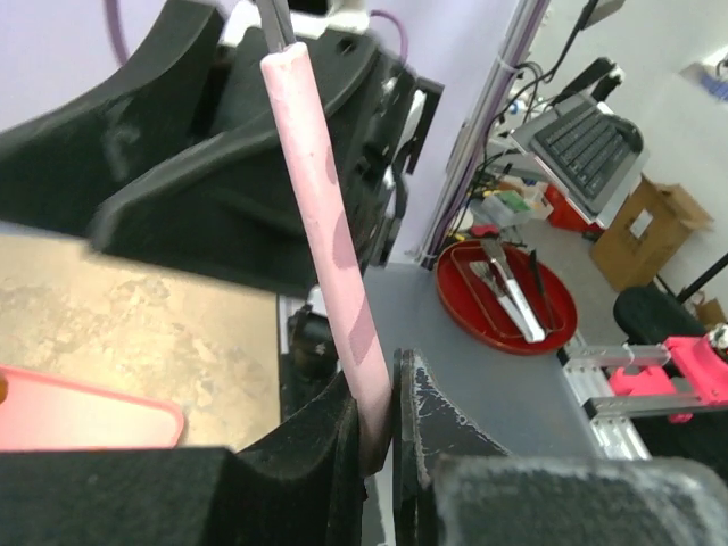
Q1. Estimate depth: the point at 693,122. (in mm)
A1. 2450

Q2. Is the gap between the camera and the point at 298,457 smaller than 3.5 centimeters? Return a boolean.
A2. false

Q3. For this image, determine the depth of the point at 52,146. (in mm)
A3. 143

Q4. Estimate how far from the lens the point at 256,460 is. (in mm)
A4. 69

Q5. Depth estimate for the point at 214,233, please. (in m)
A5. 0.137

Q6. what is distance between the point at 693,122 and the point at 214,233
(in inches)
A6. 119.9

